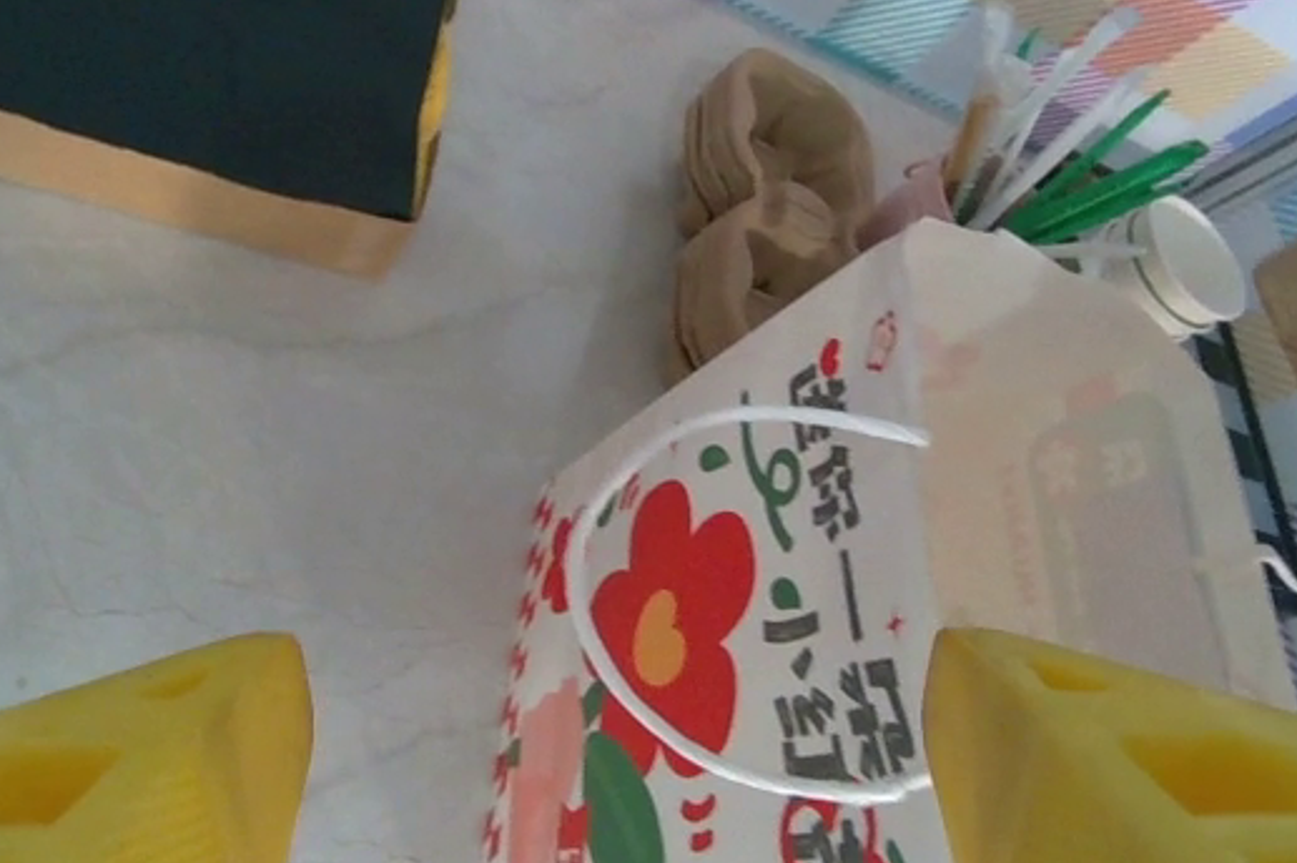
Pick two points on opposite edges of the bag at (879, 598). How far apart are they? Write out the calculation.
Actual size ≈ 31.0 cm
Edge pixels: (485, 833), (1212, 401)
Size in the image = sqrt((1212 - 485)^2 + (833 - 401)^2) = 846 px
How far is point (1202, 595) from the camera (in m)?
0.28
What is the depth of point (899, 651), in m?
0.22
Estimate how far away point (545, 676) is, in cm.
39.6
